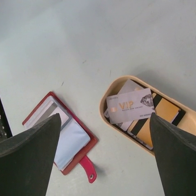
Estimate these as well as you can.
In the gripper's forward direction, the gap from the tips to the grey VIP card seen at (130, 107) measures 11.3 cm.
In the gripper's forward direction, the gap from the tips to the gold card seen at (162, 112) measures 9.8 cm.
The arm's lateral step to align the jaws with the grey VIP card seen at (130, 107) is 4.7 cm right.
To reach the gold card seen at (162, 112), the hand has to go right.
